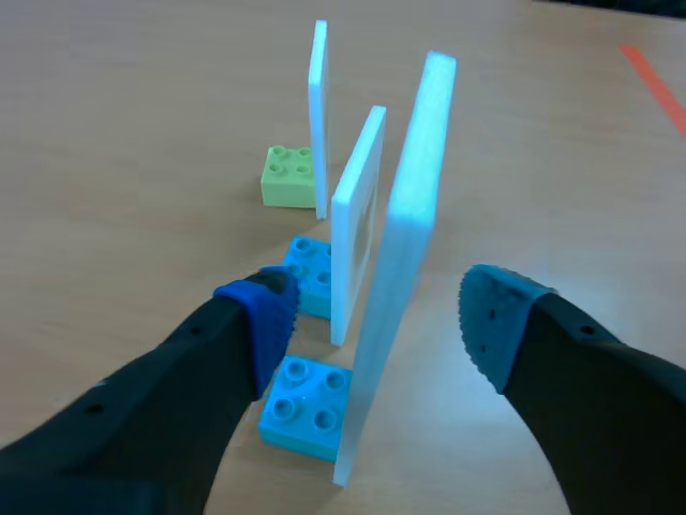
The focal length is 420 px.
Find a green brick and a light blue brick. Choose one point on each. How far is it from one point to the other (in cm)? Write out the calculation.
Green brick: at (287, 178), depth ~ 24.2 cm
Light blue brick: at (306, 395), depth ~ 16.3 cm
Gap in the image plane ~ 10.2 cm
Depth gap = 24.2 - 16.3 = 7.9 cm
Total distance = sqrt(gap in the image plane**2 + depth gap**2) = sqrt(10.2**2 + 7.9**2) = 12.9 cm
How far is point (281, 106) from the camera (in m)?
0.315
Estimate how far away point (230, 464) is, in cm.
16.6
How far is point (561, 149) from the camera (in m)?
0.314
